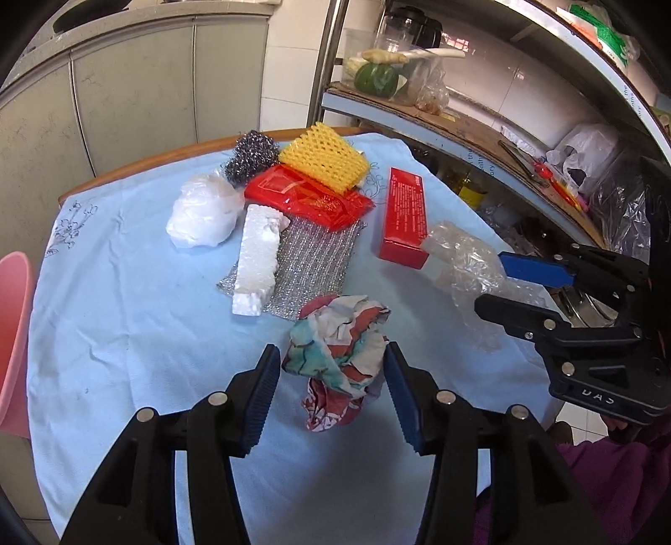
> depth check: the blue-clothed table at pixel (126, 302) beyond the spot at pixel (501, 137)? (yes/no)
No
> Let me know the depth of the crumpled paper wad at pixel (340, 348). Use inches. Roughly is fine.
5 inches
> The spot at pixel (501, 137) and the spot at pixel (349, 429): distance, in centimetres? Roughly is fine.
86 centimetres
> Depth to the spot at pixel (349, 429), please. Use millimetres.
134 millimetres
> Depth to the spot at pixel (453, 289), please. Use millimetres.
151 millimetres
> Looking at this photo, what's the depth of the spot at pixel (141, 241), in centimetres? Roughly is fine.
18 centimetres
